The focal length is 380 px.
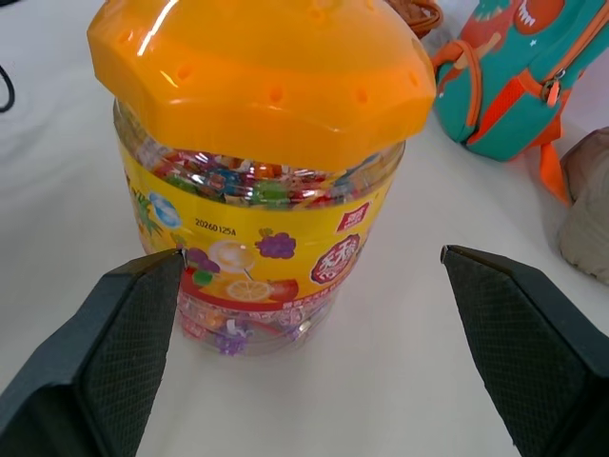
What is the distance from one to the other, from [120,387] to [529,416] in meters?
0.073

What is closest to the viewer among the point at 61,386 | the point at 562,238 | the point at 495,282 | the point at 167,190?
the point at 61,386

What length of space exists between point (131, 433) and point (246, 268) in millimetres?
94

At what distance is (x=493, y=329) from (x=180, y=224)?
11.3 cm

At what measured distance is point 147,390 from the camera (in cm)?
7.5

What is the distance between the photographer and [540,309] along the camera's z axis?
0.066m

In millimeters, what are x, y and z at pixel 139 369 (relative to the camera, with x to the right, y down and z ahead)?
(-30, 27, 71)

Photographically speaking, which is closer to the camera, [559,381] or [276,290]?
[559,381]

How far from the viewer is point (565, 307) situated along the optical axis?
0.066 metres

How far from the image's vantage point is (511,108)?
1.375 feet

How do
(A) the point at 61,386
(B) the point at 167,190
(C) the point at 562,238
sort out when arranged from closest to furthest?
(A) the point at 61,386 < (B) the point at 167,190 < (C) the point at 562,238

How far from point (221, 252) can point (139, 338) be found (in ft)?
0.271

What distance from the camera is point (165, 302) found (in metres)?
0.086

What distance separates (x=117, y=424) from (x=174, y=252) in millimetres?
44

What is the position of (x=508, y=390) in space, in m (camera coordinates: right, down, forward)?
(0.041, 0.031, 0.072)

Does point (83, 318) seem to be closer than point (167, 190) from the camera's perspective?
Yes

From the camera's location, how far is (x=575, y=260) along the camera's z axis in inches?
14.05

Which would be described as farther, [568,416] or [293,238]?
[293,238]

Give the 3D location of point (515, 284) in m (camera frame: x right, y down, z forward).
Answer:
(0.042, 0.011, 0.072)

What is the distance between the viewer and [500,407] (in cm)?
7.5

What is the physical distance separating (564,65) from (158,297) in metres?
0.477

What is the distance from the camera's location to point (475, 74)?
0.464 metres

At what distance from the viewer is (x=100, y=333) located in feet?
0.198
